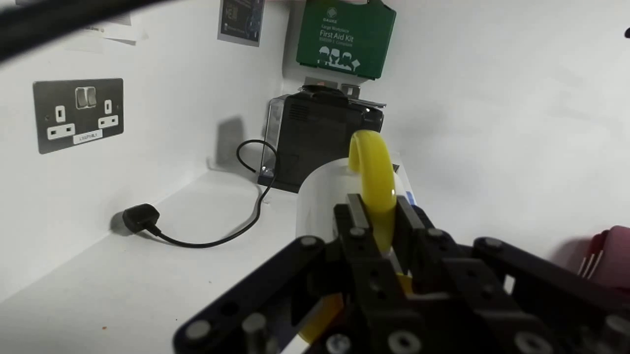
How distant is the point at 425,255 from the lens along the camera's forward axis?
0.116 m

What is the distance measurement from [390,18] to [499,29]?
0.411 metres

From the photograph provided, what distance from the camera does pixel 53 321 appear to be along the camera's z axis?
0.381 metres

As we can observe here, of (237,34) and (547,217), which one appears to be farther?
(547,217)

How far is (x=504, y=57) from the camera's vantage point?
1285mm

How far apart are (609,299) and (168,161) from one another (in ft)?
2.330

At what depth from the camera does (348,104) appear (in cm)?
79.3

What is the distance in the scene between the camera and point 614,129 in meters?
1.297

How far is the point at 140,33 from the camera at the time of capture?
0.526 metres

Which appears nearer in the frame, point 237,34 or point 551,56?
point 237,34

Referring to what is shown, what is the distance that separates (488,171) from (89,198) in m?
1.426

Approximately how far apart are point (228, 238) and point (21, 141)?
312mm

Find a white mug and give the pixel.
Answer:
(317, 206)

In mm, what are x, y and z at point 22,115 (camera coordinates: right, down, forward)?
(-318, -68, 373)

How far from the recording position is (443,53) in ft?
4.328

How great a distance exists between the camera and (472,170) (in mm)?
1437

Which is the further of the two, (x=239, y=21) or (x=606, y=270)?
(x=606, y=270)

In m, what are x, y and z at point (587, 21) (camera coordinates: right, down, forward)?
(0.992, -0.556, 1.206)
